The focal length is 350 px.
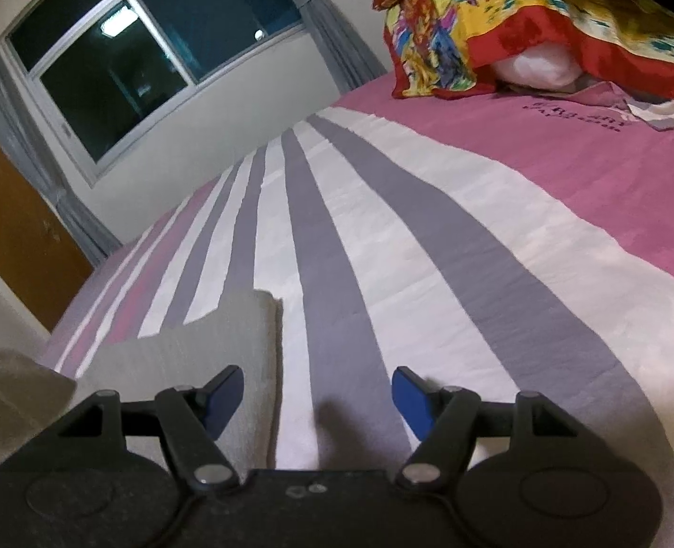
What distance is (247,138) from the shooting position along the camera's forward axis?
1.847 meters

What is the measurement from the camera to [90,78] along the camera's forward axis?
1.494m

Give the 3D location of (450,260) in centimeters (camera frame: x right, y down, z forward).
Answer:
(7.7, -0.9, 22.7)

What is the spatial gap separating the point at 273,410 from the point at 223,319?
138 millimetres

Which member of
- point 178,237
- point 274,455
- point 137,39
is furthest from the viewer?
point 137,39

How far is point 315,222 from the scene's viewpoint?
0.382 meters

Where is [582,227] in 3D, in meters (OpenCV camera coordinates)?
(0.162, -0.033, 0.188)

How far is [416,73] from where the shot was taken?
2.297 feet

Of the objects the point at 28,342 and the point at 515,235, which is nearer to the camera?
the point at 515,235

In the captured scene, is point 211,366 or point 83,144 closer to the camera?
point 211,366

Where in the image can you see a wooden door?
(6, 224)

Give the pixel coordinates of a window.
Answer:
(148, 49)

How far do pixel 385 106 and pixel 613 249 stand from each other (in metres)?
0.646

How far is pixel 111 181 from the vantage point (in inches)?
69.06

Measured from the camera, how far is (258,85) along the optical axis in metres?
1.734

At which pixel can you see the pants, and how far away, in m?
(214, 347), 0.282 m

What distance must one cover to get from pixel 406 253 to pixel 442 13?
0.491 metres

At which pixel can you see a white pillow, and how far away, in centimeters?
[543, 68], 33.9 centimeters

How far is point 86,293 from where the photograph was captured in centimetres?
97.7

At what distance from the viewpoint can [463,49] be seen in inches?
17.35

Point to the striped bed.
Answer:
(422, 262)

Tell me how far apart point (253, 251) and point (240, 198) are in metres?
0.299
